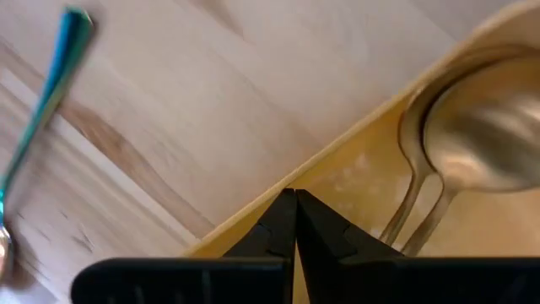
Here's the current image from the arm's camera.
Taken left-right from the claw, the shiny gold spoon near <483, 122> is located 9 cm right.
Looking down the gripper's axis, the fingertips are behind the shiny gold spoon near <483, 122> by 3 cm.
